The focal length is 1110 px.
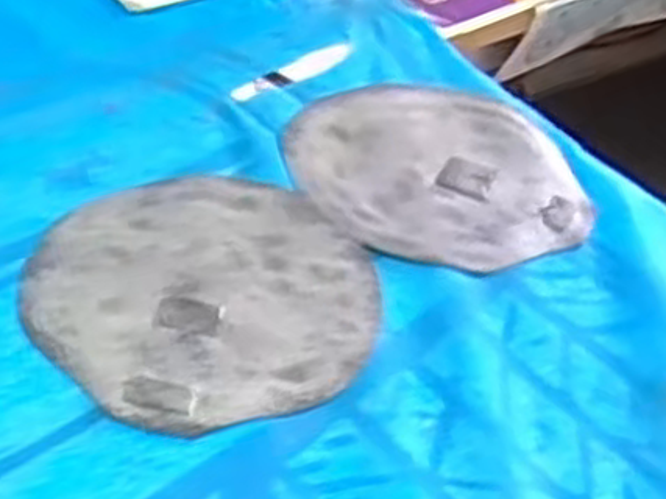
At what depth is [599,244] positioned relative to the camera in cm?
55.9

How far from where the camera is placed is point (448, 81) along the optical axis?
0.657 m

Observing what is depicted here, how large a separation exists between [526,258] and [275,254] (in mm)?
121

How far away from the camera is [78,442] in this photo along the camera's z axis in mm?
416

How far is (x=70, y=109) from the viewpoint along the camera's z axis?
1.911 feet

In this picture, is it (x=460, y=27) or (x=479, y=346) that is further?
(x=460, y=27)

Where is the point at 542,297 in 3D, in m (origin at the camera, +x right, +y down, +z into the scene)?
(0.095, 0.022, 0.521)

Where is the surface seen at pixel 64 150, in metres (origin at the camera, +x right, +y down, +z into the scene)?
(-0.136, -0.050, 0.556)

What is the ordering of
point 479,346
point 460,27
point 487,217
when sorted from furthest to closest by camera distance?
point 460,27, point 487,217, point 479,346

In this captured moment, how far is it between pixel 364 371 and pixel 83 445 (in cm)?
11.9

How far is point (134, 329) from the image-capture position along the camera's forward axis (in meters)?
0.462

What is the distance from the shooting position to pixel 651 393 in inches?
18.74

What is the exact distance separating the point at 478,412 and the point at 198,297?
12.8 cm

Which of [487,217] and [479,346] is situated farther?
[487,217]

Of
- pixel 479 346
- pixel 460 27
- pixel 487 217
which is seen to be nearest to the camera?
pixel 479 346

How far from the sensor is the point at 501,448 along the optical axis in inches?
17.48

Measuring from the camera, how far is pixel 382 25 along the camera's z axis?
0.703m

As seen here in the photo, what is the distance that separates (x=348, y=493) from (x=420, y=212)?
17.5 cm

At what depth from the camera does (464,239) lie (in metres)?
0.539

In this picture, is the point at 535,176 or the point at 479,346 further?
the point at 535,176

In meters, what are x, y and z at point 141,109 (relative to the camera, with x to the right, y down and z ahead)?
(-0.103, -0.075, 0.592)

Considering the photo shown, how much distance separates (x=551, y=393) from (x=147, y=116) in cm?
25.8

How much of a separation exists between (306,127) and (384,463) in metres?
0.228
